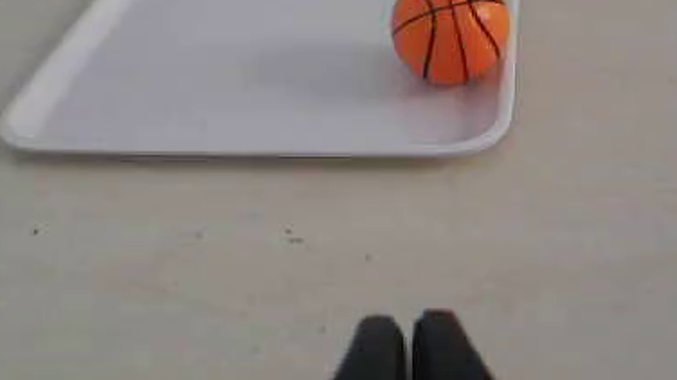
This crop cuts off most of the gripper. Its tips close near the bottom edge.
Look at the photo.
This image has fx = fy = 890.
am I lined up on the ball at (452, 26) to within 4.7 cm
yes
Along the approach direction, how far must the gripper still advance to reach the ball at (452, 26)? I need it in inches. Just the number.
12
